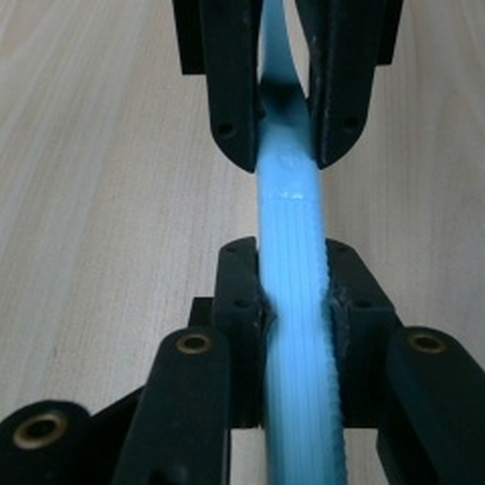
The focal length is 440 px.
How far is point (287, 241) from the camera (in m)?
0.09
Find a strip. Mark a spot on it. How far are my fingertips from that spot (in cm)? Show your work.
Where the fingertips would meet: at (286, 271), depth ≈ 11.4 cm
Strip: at (292, 294), depth ≈ 8.0 cm
Forward = object depth − fingertip depth = 8.0 − 11.4 = -3.4 cm
Right of the fingertips ≈ -0.2 cm
Down from the fingertips ≈ 0.2 cm
Total distance = √(forward² + right² + down²) = √((-3.4)² + (-0.2)² + 0.2²) = 3.4 cm
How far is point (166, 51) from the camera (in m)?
0.19
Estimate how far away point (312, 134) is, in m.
0.09
